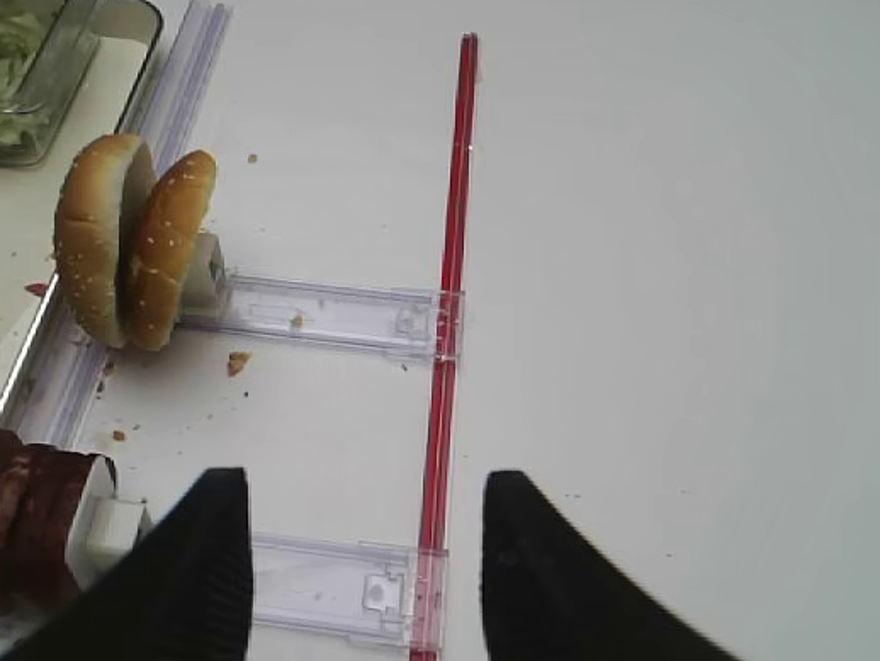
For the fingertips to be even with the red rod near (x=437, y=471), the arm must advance 8.3 inches.
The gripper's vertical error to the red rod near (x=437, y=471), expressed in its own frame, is 4.9 inches down.
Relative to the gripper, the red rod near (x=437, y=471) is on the right.
